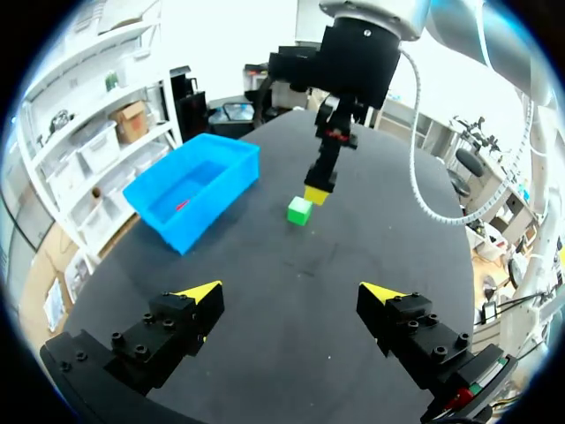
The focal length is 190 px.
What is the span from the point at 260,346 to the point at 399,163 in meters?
0.571

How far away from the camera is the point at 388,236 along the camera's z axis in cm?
29.9

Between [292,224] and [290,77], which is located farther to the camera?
[292,224]

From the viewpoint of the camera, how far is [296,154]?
0.454 metres

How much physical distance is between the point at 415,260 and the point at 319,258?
177 millimetres

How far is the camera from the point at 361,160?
0.464 m

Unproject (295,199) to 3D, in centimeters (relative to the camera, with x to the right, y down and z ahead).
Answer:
(0.8, -2.8, 30.0)

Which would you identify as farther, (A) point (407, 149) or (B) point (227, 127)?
(B) point (227, 127)

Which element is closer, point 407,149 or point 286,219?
point 286,219

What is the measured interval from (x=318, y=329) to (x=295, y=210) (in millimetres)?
173

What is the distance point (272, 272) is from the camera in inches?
9.59

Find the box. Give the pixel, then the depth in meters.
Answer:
(212, 216), 0.286 meters

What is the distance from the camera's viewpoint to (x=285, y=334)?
0.189 meters

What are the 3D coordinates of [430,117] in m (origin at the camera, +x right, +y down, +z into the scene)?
(1.862, -1.323, 1.692)

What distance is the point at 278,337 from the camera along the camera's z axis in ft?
0.608

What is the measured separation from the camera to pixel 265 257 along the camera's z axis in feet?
0.849

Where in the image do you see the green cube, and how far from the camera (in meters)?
(298, 210), 0.284 meters

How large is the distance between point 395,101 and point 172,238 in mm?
2735

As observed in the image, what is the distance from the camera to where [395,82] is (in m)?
1.692
